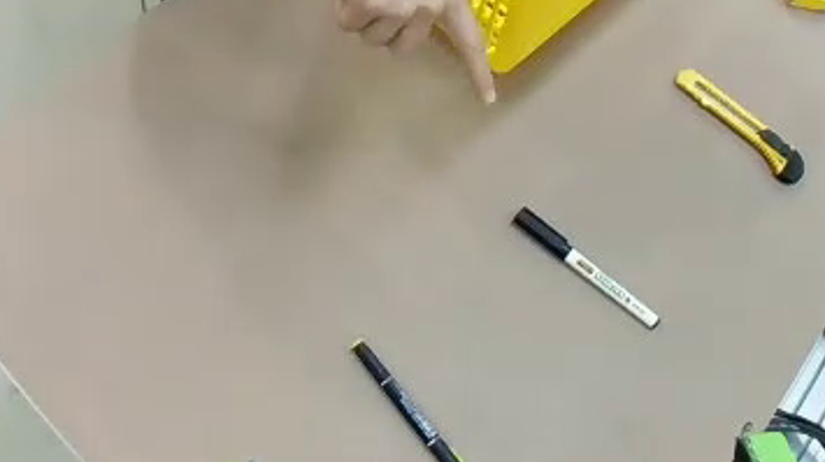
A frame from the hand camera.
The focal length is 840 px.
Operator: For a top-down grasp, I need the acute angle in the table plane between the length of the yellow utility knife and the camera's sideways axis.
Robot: around 46 degrees
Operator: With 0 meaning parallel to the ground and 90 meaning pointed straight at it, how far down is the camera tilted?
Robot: around 63 degrees
